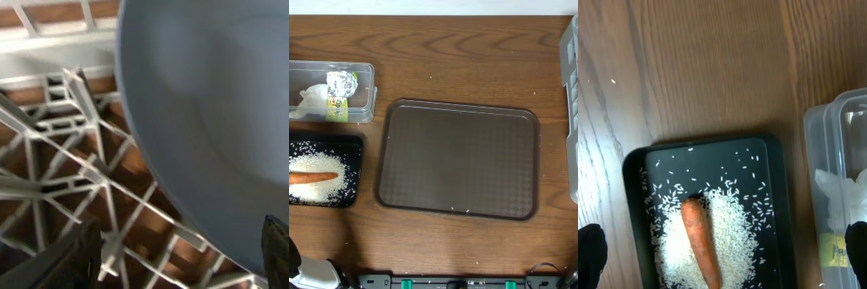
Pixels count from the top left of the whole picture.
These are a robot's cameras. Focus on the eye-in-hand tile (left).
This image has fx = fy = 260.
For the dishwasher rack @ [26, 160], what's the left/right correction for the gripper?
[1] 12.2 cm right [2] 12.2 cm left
2
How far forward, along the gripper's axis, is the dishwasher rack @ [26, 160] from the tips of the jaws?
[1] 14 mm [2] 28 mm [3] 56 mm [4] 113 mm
4
